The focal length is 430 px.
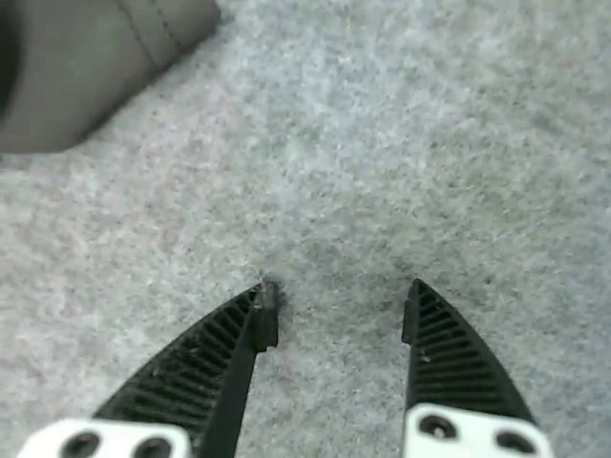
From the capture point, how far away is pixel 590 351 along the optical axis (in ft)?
0.420

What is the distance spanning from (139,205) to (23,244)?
0.034m

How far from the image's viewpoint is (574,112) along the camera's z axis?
0.110 metres

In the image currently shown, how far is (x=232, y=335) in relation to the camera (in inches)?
4.04

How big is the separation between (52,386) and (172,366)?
6.5 cm

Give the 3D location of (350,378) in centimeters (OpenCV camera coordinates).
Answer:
(1.6, 4.6, 13.0)

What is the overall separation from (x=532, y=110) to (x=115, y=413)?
0.378ft

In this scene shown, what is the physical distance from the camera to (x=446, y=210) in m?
0.116

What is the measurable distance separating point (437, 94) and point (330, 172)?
3.2 cm

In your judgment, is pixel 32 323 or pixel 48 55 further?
pixel 32 323

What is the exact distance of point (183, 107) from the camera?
0.108 metres

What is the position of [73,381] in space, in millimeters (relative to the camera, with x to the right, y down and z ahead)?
(-66, 46, 129)

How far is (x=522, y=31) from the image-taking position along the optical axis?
0.341 ft

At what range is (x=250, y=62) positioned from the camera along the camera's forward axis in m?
0.106

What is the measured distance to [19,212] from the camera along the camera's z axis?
11.5 cm

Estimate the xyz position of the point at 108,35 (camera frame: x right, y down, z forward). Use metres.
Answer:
(-0.041, -0.041, 0.095)

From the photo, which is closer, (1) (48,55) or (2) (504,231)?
(1) (48,55)

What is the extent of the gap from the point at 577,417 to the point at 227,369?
0.376ft

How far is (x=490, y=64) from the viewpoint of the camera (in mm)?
106
